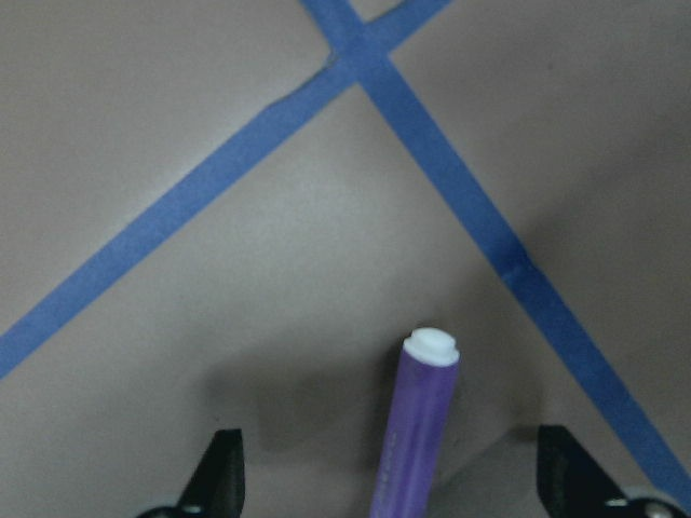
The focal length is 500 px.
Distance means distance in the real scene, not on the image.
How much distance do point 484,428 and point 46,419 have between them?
13.8 cm

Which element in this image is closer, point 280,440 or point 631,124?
point 631,124

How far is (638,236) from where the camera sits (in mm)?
135

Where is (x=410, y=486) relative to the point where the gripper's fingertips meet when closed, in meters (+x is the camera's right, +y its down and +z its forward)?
(0.005, 0.007, -0.017)

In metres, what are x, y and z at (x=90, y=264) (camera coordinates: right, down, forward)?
(-0.077, 0.001, 0.150)

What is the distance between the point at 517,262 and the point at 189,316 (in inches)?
3.81

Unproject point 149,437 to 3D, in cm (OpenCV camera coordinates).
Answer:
(-6.3, 5.6, 15.9)

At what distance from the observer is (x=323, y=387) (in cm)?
15.1

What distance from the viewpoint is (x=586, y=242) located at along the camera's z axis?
13.7 cm

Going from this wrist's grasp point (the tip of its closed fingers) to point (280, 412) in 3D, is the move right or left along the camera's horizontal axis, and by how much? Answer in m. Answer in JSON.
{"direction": "left", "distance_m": 0.033}

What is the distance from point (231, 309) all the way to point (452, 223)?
69mm

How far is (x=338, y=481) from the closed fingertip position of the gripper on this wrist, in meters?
0.020

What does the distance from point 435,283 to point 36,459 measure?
0.142 metres

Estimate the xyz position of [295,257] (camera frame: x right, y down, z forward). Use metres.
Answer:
(-0.015, -0.001, 0.144)

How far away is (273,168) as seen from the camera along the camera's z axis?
14.0 centimetres

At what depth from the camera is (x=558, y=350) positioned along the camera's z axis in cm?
14.3

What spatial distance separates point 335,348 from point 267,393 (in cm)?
2.6

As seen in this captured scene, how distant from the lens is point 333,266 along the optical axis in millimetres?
144

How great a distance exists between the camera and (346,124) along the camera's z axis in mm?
136

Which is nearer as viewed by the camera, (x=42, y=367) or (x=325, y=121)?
(x=325, y=121)

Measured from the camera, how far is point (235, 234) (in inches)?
5.68

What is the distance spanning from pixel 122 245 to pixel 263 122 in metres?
0.056

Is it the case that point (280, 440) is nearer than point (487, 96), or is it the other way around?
point (487, 96)

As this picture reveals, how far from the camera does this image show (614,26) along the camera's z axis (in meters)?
0.126
